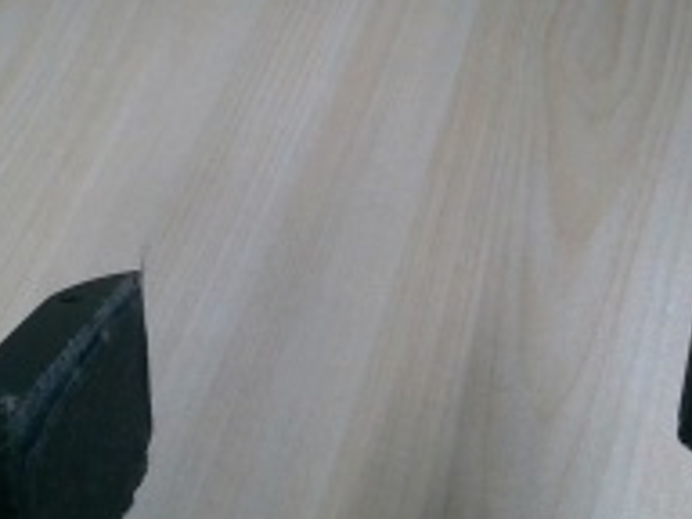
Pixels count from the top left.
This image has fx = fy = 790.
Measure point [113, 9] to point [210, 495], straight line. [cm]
Approximately 14.2 centimeters.
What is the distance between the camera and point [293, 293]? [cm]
Approximately 17.8 centimeters.
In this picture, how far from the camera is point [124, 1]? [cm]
That's 22.5 centimeters.
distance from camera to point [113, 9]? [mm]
Roughly 224 millimeters.
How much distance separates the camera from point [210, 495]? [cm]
It's about 15.7 centimeters away.
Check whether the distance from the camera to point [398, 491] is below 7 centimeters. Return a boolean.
false
